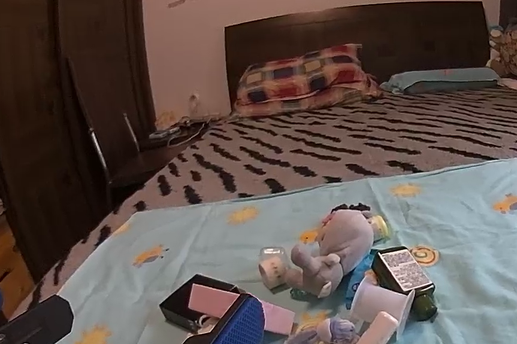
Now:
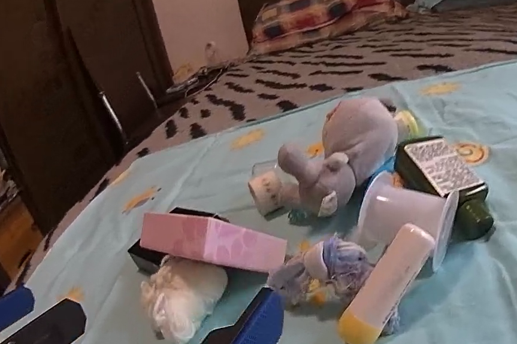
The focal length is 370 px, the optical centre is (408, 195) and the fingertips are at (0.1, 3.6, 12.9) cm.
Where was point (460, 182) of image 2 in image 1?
[416, 282]
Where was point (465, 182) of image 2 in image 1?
[420, 282]
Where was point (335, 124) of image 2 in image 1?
[329, 231]
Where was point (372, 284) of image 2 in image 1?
out of view
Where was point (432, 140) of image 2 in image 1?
[399, 250]
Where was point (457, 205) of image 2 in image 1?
[413, 298]
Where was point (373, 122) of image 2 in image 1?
[357, 233]
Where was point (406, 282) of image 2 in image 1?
out of view
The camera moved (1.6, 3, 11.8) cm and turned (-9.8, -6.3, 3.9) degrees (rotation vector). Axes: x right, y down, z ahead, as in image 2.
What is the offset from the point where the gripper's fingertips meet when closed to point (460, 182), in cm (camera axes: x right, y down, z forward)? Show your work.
Same point in image 1: (416, 282)
Lens distortion: too large to triangulate
Estimated depth ≈ 23.2 cm
Right of the camera = (x − centre x) × depth / focal length = (460 − 408) × 23.2 / 370 = 3.3 cm
Down from the camera = (y − centre y) × depth / focal length = (182 − 195) × 23.2 / 370 = -0.8 cm
Offset = (right, down, depth) − fingertips = (3.3, -0.8, 23.2) − (0.1, 3.6, 12.9) = (3.2, -4.4, 10.3) cm
Between the fingers? no
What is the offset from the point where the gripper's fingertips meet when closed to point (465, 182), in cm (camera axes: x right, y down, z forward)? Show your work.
Same point in image 1: (420, 282)
Lens distortion: too large to triangulate
Estimated depth ≈ 23.3 cm
Right of the camera = (x − centre x) × depth / focal length = (465 − 408) × 23.3 / 370 = 3.6 cm
Down from the camera = (y − centre y) × depth / focal length = (182 − 195) × 23.3 / 370 = -0.8 cm
Offset = (right, down, depth) − fingertips = (3.6, -0.8, 23.3) − (0.1, 3.6, 12.9) = (3.5, -4.4, 10.4) cm
Between the fingers? no
